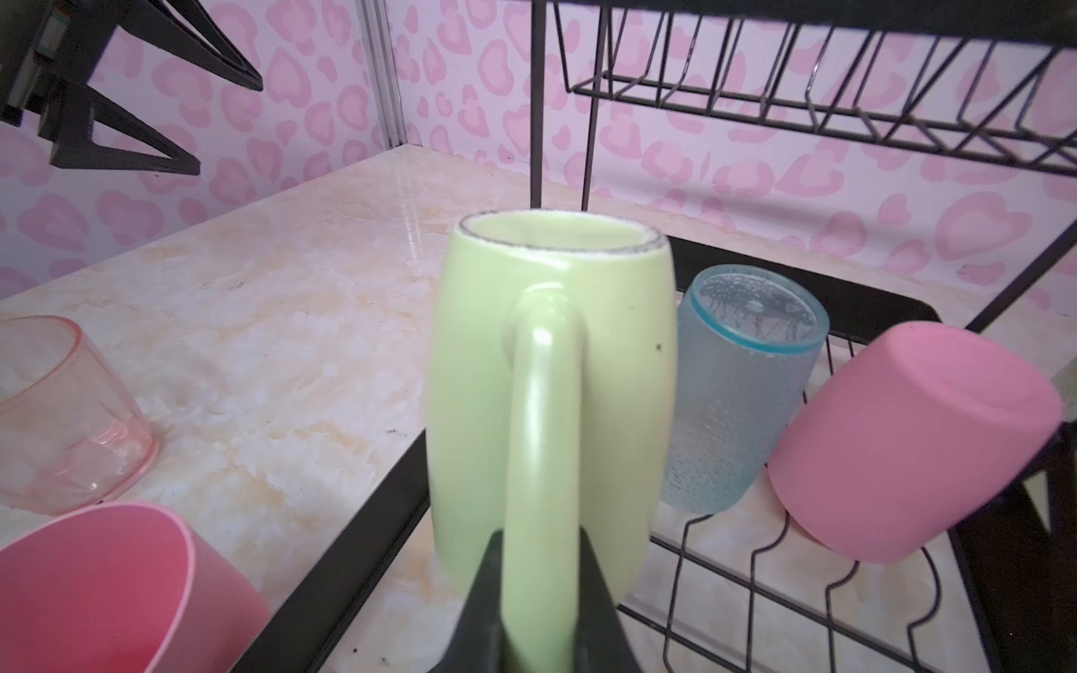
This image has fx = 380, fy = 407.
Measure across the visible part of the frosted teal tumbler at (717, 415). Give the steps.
True span ≈ 12.9 cm
Opposite edges: (683, 510), (771, 271)
Span in the image = √((771 − 683)² + (510 − 271)²) = 255 px
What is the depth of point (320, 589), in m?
0.155
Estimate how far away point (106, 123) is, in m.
0.276
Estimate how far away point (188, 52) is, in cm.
23.2
